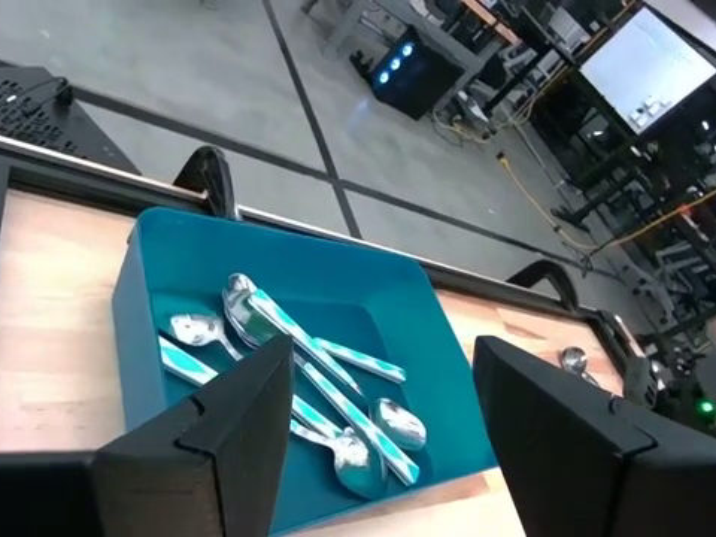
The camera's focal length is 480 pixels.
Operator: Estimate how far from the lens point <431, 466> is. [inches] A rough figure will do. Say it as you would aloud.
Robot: fifteen inches
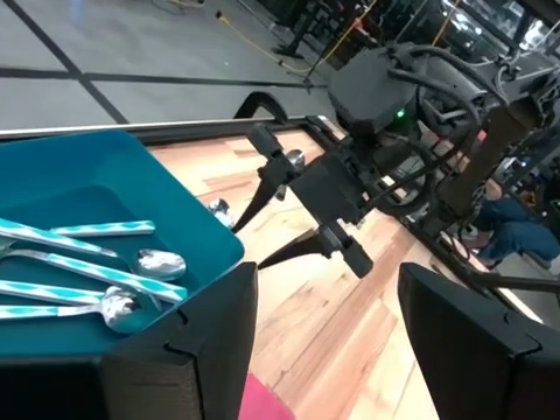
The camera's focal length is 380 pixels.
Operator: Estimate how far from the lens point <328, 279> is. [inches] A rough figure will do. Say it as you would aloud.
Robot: twenty-one inches
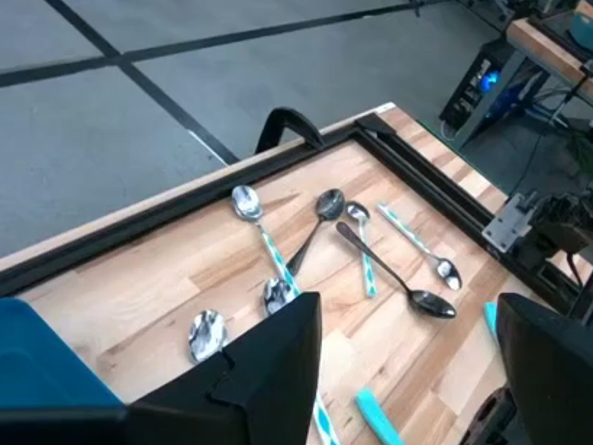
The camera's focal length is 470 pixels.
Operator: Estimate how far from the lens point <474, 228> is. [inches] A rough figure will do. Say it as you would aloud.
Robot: thirty inches
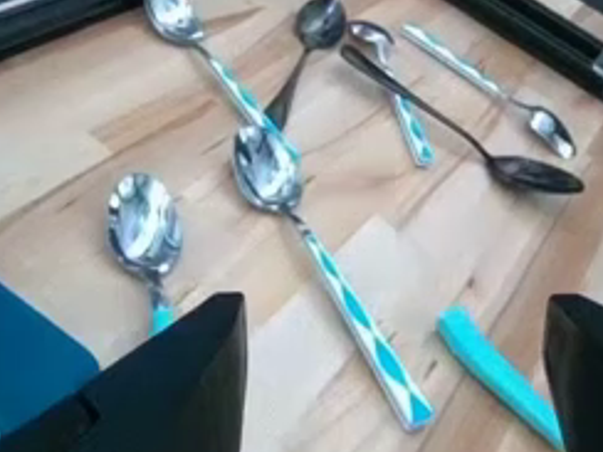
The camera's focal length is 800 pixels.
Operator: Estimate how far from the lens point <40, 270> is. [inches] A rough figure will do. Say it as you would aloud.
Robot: fifteen inches
